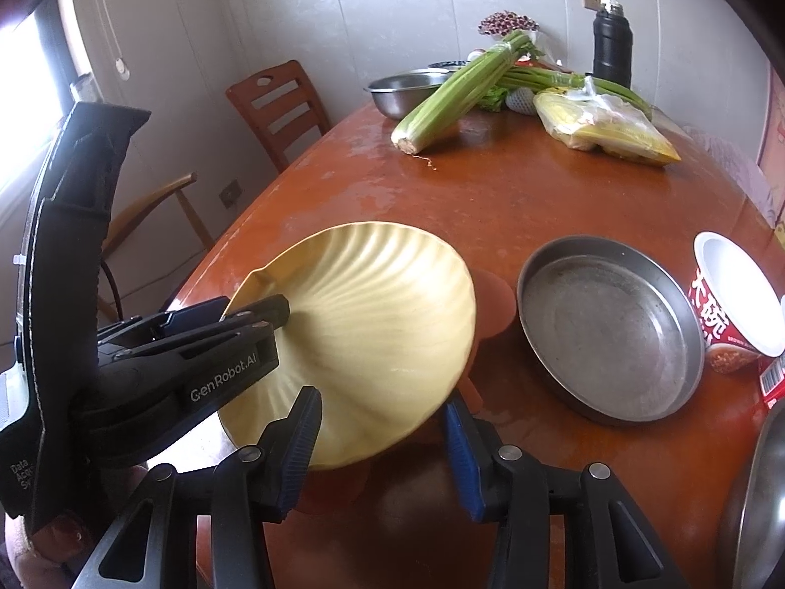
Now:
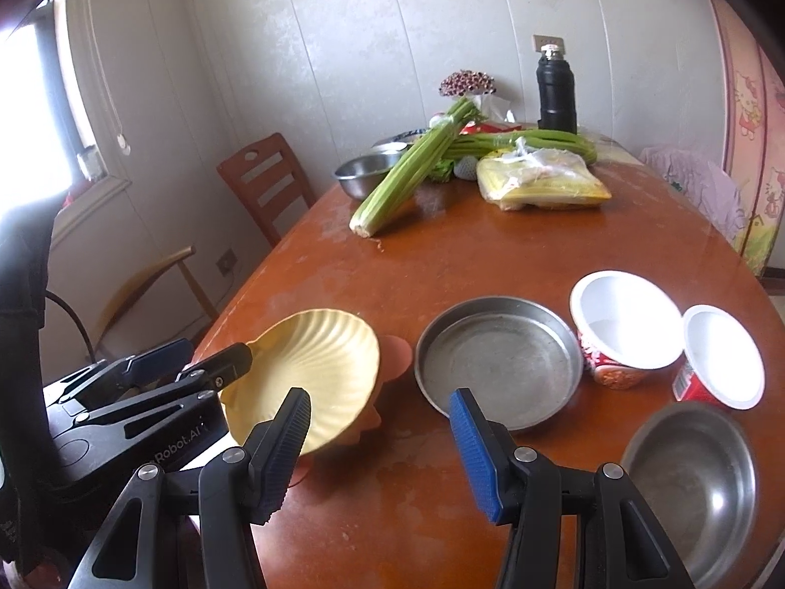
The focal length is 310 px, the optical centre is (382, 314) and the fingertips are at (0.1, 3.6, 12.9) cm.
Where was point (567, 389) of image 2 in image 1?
[683, 368]
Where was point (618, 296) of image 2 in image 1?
[722, 265]
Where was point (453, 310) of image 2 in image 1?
[552, 245]
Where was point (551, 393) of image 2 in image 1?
[668, 372]
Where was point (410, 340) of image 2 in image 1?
[503, 277]
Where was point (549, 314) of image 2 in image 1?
[659, 270]
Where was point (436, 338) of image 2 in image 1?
[531, 280]
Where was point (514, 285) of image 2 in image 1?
[605, 230]
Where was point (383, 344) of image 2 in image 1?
[473, 277]
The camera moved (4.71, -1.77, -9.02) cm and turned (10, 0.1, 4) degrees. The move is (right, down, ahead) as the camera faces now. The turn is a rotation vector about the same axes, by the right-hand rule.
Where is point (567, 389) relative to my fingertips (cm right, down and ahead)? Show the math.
Same point in image 1: (683, 368)
Lens distortion: too large to triangulate
Depth by eye ≈ 20.6 cm
Right of the camera ≈ 14.4 cm
Down from the camera ≈ 5.9 cm
From the fingertips = (right, down, depth) - fingertips = (14.4, 5.9, 20.6) - (0.1, 3.6, 12.9) = (14.3, 2.3, 7.7) cm
Is that point where the fingertips would close? no
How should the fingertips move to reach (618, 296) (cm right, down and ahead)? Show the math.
Same point in image 1: (722, 265)
Lens distortion: too large to triangulate
Depth by eye ≈ 22.2 cm
Right of the camera ≈ 21.4 cm
Down from the camera ≈ -1.6 cm
From the fingertips = (right, down, depth) - fingertips = (21.4, -1.6, 22.2) - (0.1, 3.6, 12.9) = (21.3, -5.2, 9.3) cm
Is that point where the fingertips would close? no
